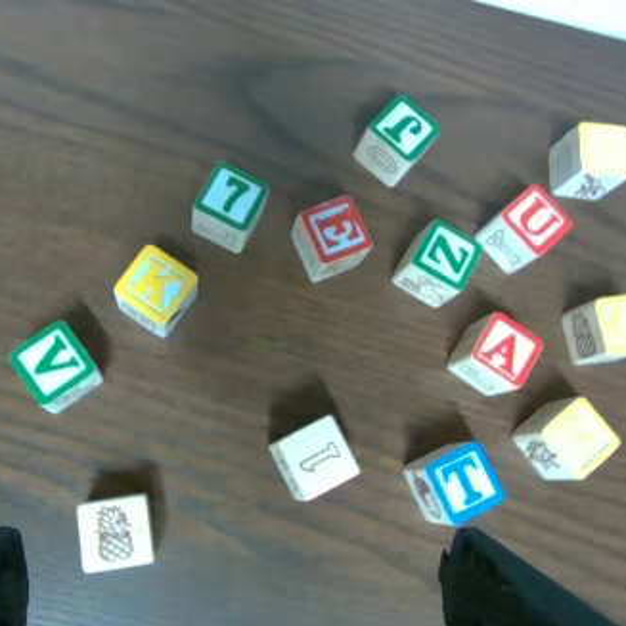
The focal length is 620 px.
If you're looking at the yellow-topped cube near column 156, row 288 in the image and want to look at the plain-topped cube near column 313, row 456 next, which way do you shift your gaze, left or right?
right
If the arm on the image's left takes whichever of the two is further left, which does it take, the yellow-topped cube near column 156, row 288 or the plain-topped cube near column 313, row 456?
the yellow-topped cube
